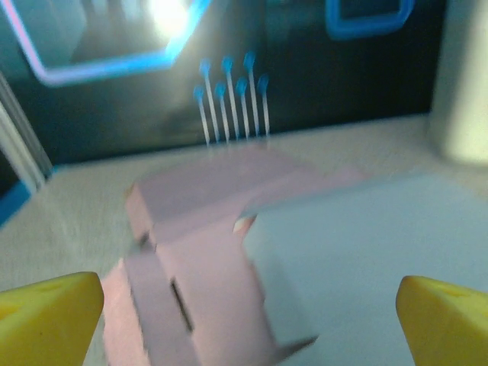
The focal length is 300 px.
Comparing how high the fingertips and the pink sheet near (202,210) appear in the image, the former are lower.
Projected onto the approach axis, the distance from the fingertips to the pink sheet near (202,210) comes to 195 millimeters.
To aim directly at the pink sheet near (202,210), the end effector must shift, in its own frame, down.
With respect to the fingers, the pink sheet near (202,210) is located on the left.
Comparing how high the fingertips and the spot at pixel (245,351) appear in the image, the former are higher.
